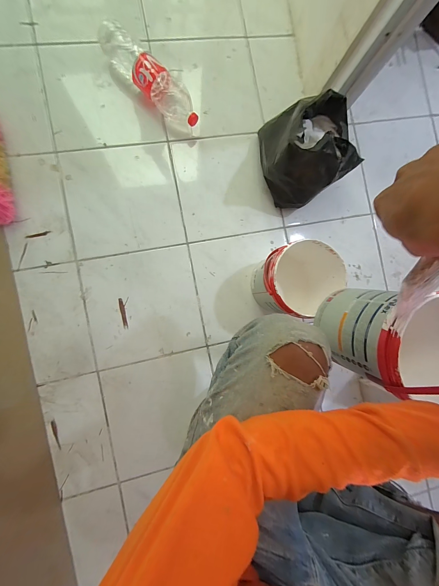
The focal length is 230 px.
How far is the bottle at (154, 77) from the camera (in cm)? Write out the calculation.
Opposite edges: (99, 30), (197, 125)
Real size: about 35.7 cm
Apparent size = sqrt((197 - 99)^2 + (125 - 30)^2) = 136 px
Depth = focal length * real size / apparent size = 230 * 35.7 / 136 = 60.4 cm
